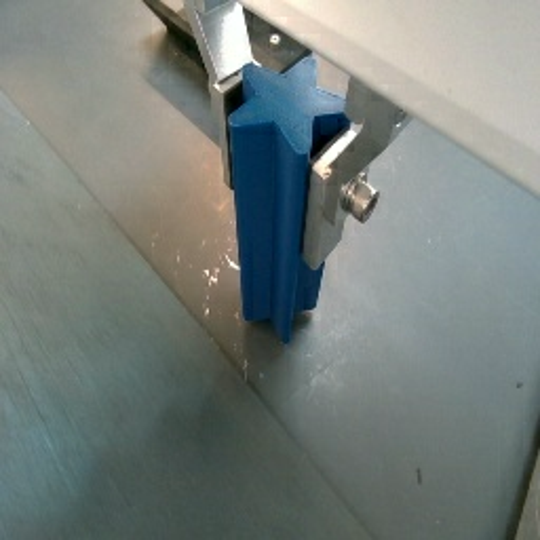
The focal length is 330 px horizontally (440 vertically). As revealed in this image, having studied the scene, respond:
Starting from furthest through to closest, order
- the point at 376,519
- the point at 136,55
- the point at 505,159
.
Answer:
1. the point at 136,55
2. the point at 376,519
3. the point at 505,159

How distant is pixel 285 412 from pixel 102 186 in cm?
17.2

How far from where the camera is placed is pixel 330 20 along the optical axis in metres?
0.077

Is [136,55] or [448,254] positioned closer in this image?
[448,254]

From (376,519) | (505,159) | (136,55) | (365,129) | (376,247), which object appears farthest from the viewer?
(136,55)

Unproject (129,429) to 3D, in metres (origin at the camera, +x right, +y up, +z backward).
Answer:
(-0.046, -0.041, -0.112)

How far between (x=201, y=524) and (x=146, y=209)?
6.47 inches

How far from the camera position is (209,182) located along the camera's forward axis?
0.784ft

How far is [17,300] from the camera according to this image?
0.123 metres

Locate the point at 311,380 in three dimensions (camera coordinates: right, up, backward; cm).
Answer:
(2.6, -4.6, -18.2)

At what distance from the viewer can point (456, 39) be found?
0.061m

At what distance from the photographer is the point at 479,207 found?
9.47 inches

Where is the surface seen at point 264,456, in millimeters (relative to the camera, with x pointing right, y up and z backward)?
(0, -60, -140)

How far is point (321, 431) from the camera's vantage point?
0.171 m

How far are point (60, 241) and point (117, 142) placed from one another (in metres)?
0.111

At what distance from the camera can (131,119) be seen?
0.263 meters

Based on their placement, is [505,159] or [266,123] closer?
[505,159]

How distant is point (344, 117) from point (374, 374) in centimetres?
11.5

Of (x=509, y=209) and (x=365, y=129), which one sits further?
(x=509, y=209)

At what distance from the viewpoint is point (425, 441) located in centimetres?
17.1

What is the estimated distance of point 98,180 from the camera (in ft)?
0.771

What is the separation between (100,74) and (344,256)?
0.787 ft

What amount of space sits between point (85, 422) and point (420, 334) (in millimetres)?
177
